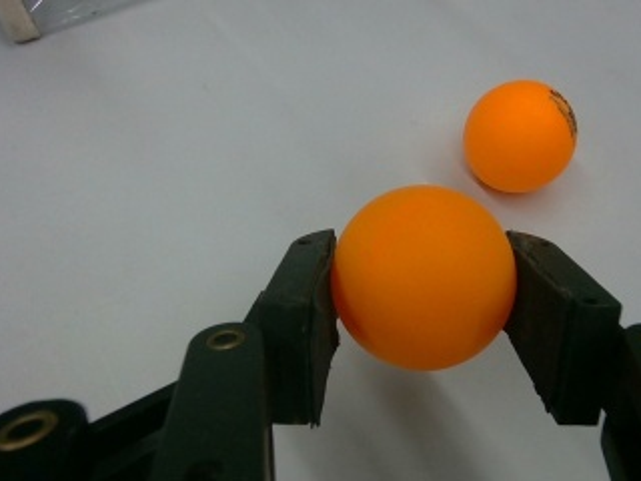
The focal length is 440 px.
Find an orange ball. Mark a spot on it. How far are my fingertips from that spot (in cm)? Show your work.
Where the fingertips would meet: at (418, 265), depth: about 11.2 cm
Orange ball: at (423, 275), depth: about 6.8 cm
Ahead = object depth - fingertip depth = 6.8 - 11.2 = -4.4 cm
Right of the fingertips: about -0.3 cm
Down from the fingertips: about -0.1 cm
Total distance = sqrt(ahead^2 + right^2 + down^2) = sqrt((-4.4)^2 + (-0.3)^2 + (-0.1)^2) = 4.4 cm
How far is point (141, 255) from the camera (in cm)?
14.8
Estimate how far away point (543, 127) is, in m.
0.140
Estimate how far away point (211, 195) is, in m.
0.162
